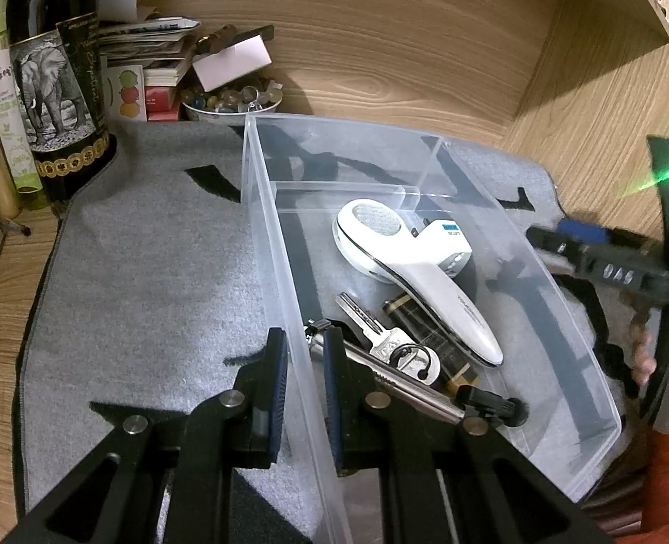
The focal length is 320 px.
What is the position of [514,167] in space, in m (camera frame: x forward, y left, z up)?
(0.393, -0.267, 0.148)

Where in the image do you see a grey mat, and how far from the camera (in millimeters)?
(142,297), 164 millimeters

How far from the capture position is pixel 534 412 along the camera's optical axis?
0.556ft

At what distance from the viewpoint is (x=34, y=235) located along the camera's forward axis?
0.17 m

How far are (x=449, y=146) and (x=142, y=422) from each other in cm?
25.9

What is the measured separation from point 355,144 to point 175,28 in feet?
0.60

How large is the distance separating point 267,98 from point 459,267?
23.6cm

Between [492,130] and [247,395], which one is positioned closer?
[247,395]

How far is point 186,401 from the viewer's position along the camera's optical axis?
0.14 metres

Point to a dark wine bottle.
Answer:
(54, 70)

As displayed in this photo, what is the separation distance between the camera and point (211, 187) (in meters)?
0.23

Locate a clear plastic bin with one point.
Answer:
(566,379)

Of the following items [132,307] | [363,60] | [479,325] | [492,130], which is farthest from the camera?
[492,130]

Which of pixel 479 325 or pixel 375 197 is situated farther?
pixel 375 197

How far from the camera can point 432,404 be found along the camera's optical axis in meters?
0.15

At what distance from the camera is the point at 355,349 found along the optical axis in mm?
164

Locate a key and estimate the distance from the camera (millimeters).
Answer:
(380, 338), 178 millimeters

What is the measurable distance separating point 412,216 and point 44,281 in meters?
0.30

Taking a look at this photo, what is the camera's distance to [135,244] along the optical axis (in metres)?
0.18

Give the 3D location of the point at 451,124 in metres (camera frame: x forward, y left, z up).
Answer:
(0.439, -0.189, 0.228)

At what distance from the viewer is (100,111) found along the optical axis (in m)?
0.16
